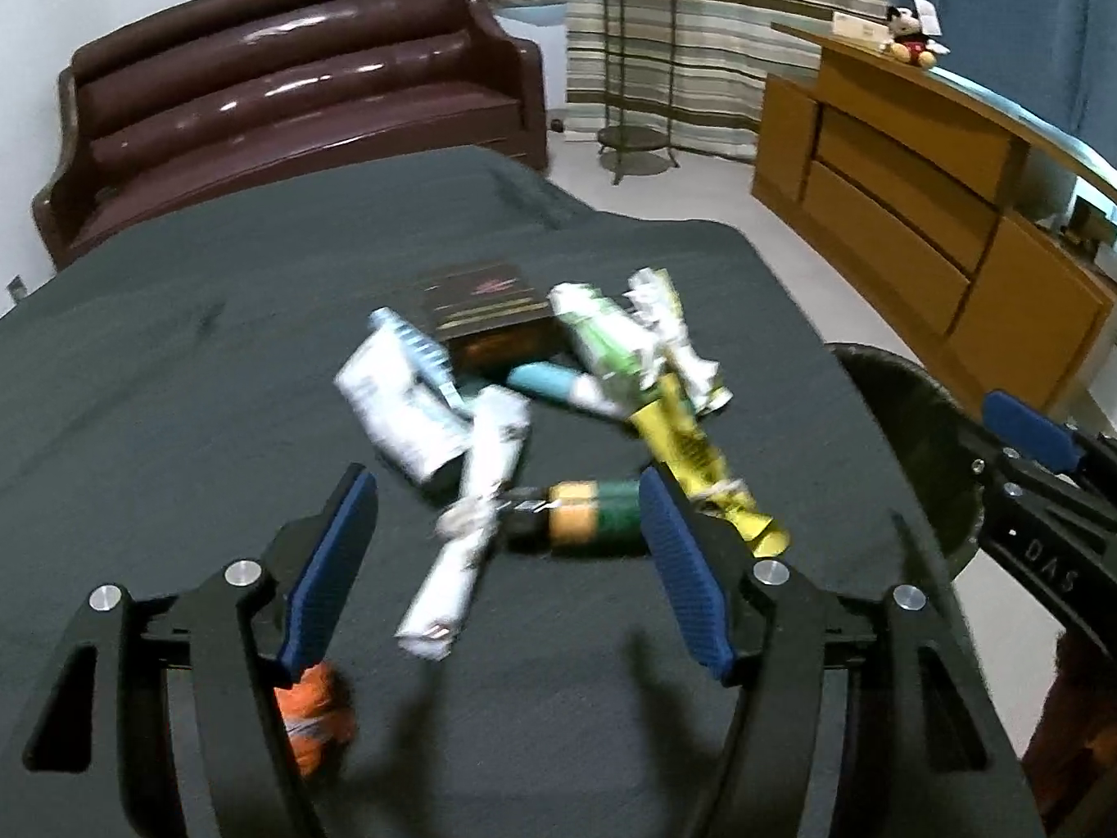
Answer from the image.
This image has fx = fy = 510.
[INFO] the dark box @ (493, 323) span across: 5.7 cm
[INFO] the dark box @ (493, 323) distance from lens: 23.2 cm
